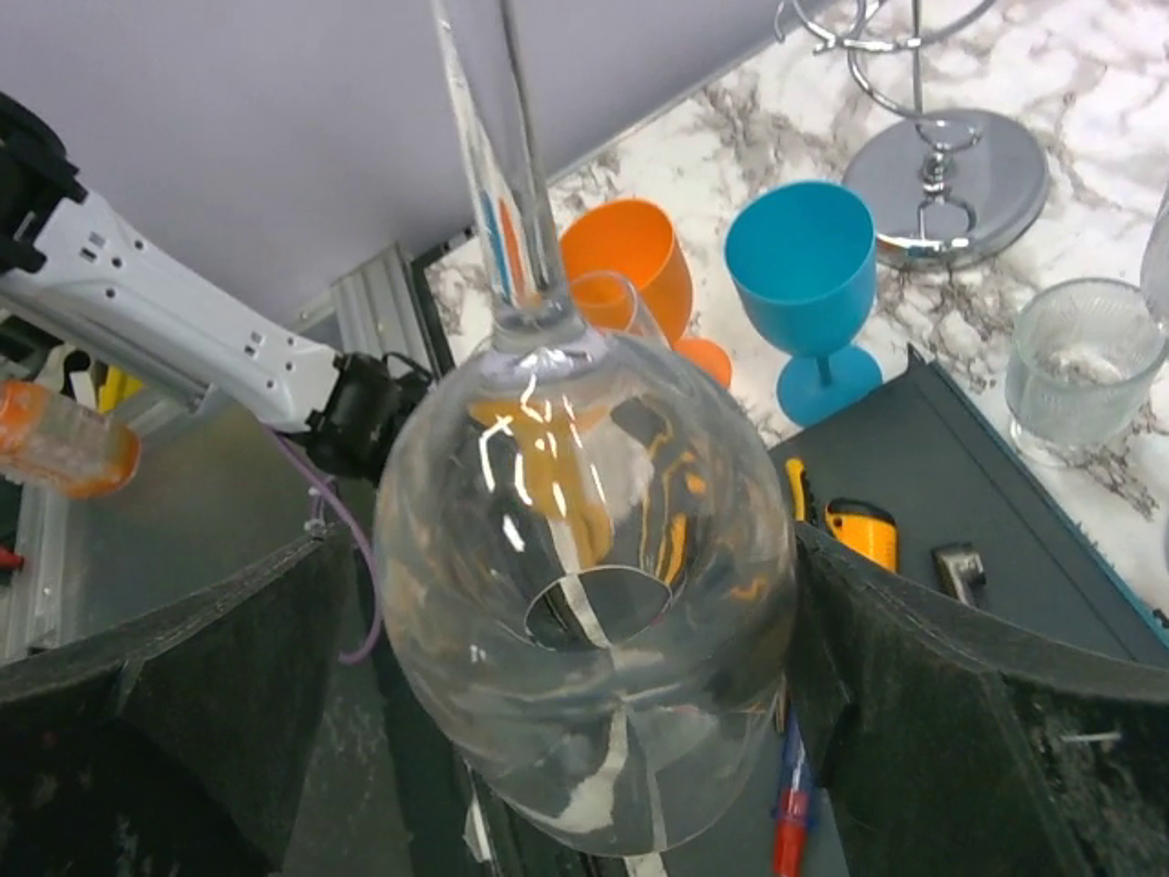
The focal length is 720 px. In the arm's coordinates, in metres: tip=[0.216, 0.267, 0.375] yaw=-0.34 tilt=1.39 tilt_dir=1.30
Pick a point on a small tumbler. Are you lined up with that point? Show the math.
Small tumbler: at (1089, 342)
Where the gripper would land if lowered straight down: (562, 537)
Offset right in the picture ≈ 0.204 m
Offset up in the picture ≈ 0.193 m
Picture right, in the arm's axes = (cos(yaw), sin(yaw)) = (cos(-0.34), sin(-0.34)) = (0.943, -0.333)
Picture up, in the arm's axes = (-sin(yaw), cos(yaw)) = (0.333, 0.943)
Move = offset right × picture right + offset up × picture up = 0.204 × (0.943, -0.333) + 0.193 × (0.333, 0.943) = (0.257, 0.114) m
Goal = tip + move = (0.216, 0.267) + (0.257, 0.114) = (0.473, 0.381) m
Distance to move = √(0.257² + 0.114²) = 0.281 m
Lined up (within 0.02 m)? 0.281 ≥ 0.02, so no
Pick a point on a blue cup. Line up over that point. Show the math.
Blue cup: at (800, 245)
Where the gripper would land if lowered straight down: (562, 537)
Offset right in the picture ≈ 0.059 m
Offset up in the picture ≈ 0.259 m
Picture right, in the arm's axes = (cos(yaw), sin(yaw)) = (cos(-0.34), sin(-0.34)) = (0.943, -0.333)
Picture up, in the arm's axes = (-sin(yaw), cos(yaw)) = (0.333, 0.943)
Move = offset right × picture right + offset up × picture up = 0.059 × (0.943, -0.333) + 0.259 × (0.333, 0.943) = (0.142, 0.225) m
Goal = tip + move = (0.216, 0.267) + (0.142, 0.225) = (0.358, 0.492) m
Distance to move = √(0.142² + 0.225²) = 0.266 m
Lined up before moving (within 0.02 m)? 0.266 ≥ 0.02, so no
